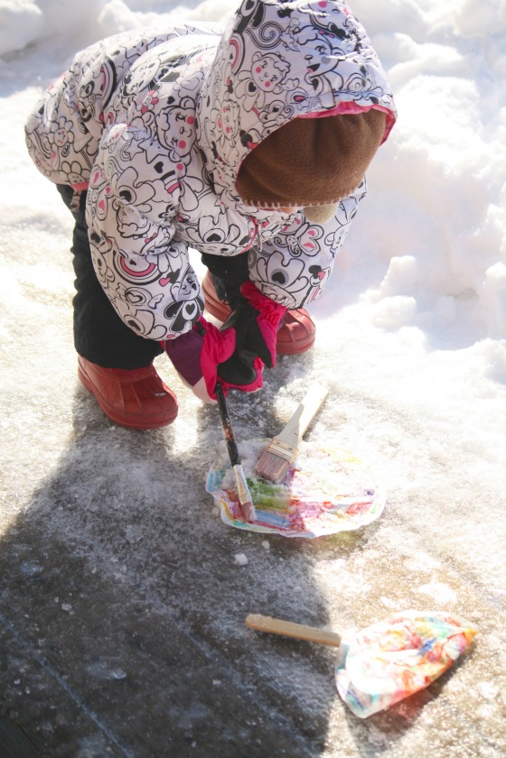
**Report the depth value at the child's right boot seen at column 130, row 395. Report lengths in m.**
1.294 metres

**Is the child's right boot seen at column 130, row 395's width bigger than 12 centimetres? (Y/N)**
N

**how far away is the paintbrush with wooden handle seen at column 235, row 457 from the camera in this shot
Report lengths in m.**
1.232 metres

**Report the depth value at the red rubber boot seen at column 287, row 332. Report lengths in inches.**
55.6 inches

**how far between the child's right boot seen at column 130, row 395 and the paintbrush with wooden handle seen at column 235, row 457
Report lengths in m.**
0.147 metres

